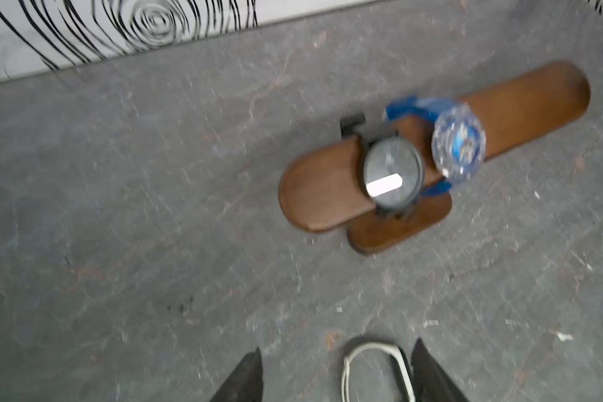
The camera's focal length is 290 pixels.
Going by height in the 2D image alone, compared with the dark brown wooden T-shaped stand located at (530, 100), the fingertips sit lower.
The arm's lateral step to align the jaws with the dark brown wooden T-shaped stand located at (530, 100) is 14.0 cm to the right.
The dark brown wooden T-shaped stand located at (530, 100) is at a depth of 20.8 cm.
